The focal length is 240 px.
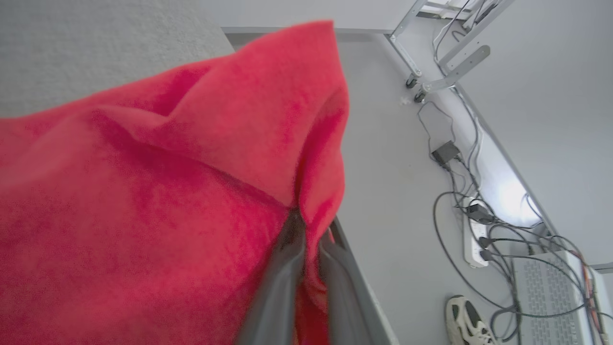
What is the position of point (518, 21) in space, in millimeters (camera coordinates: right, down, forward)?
(569, -402, 601)

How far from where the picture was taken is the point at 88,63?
0.160 m

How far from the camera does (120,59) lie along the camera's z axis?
173 millimetres

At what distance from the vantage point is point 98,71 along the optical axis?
16.0 cm

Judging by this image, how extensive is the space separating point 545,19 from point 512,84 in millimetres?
169

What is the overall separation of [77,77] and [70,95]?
0.017m

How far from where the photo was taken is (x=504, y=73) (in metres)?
0.677

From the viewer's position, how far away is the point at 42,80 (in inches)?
5.52

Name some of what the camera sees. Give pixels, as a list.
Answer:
- red garment (168,191)

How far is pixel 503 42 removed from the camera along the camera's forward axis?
0.648 m

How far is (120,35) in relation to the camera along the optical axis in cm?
18.6

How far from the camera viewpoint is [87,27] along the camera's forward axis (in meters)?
0.176

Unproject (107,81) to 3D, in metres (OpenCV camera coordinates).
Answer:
(-0.136, -0.062, 0.158)
